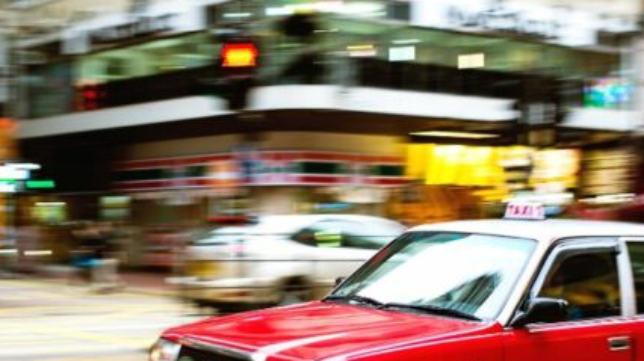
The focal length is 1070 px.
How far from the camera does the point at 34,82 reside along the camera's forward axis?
3748 cm

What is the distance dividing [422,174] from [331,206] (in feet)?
11.8

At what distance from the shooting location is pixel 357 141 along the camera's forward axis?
1254 inches

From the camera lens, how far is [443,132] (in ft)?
104

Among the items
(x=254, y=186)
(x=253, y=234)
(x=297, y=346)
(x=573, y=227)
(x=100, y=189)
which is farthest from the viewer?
(x=100, y=189)

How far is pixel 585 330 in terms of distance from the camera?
19.5 feet

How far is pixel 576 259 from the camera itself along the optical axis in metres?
6.17

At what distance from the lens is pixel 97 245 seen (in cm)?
2553

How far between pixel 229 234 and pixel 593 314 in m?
11.3

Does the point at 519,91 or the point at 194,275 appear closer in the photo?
the point at 194,275

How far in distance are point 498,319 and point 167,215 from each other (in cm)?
2911

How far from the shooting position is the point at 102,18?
33.7m

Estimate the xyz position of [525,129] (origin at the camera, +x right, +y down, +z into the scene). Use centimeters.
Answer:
(476, -120, 2518)

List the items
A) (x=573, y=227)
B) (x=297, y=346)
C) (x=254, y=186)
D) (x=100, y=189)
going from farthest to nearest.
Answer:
(x=100, y=189), (x=254, y=186), (x=573, y=227), (x=297, y=346)

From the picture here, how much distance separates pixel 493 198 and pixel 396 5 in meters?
7.41

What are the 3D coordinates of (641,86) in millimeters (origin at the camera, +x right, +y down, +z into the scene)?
(10660, -3113, 35981)

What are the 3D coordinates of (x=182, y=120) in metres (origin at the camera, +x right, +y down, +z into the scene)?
(-3.99, -1.72, 30.64)

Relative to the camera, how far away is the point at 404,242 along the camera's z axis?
677cm

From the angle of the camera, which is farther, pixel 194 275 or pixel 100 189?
pixel 100 189

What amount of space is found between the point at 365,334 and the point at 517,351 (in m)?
0.85

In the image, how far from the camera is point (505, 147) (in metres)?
33.7

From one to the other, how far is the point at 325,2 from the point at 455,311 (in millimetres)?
23552

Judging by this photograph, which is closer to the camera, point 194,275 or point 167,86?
point 194,275
